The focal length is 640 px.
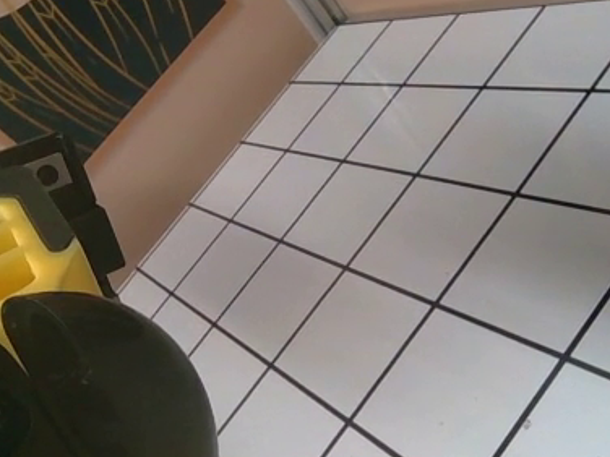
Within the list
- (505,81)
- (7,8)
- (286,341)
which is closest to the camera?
(286,341)

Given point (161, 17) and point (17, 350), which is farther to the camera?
point (161, 17)

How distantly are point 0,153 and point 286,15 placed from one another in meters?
0.758

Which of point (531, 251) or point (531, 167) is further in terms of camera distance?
point (531, 167)

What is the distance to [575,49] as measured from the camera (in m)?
0.537

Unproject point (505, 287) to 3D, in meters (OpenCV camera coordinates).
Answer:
(0.129, 0.039, 0.427)

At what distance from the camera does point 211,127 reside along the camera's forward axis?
84.3 centimetres

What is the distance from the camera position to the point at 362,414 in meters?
0.424

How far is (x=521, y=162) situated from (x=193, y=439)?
0.434 metres

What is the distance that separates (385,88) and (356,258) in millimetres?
225

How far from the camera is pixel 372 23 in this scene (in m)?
0.786

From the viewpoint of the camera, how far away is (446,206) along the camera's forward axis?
1.664 ft

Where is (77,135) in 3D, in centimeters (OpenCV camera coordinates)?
(-27.2, -11.1, 74.9)

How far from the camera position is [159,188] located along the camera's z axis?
818 millimetres

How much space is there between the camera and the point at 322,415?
443 mm

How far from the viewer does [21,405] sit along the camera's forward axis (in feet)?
0.293

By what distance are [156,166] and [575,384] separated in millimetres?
588

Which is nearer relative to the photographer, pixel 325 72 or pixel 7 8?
pixel 7 8

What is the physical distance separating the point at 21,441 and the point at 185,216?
2.239ft

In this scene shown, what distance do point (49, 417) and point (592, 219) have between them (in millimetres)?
397

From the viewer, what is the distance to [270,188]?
0.685 m

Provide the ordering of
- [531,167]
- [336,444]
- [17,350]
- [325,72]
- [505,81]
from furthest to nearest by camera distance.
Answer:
[325,72] > [505,81] > [531,167] > [336,444] > [17,350]

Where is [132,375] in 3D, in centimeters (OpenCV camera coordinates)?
(-2.8, 2.4, 10.0)
